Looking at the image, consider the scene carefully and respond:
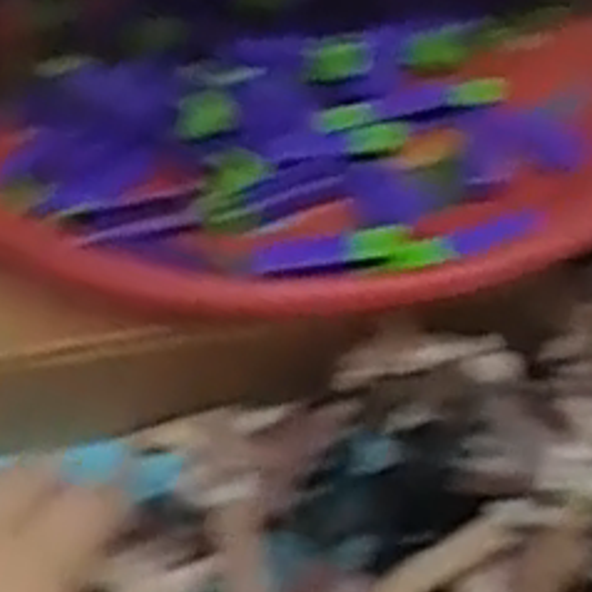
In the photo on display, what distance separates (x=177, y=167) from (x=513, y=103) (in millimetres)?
112

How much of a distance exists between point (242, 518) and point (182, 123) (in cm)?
13.2

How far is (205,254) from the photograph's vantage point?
462 mm

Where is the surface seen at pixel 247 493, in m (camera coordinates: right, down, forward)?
(-0.015, 0.059, 0.442)

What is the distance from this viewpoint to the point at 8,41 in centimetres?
51.6

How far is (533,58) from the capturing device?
19.82 inches

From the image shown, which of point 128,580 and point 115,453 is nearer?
point 128,580

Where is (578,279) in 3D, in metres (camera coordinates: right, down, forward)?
(0.096, -0.006, 0.515)

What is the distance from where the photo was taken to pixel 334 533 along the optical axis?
1.512ft

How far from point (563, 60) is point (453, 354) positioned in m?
0.11

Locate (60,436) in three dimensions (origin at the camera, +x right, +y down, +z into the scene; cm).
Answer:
(-7.8, 4.7, 48.9)

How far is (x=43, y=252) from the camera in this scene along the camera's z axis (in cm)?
45.5

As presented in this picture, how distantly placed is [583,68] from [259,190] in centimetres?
11.8

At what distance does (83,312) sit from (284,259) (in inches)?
2.54

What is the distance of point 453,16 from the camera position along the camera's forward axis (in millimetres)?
511

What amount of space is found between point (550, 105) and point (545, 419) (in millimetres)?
127

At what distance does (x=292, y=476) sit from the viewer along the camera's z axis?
441 millimetres

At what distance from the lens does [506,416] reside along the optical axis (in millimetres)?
417

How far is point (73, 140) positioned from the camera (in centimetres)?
48.7
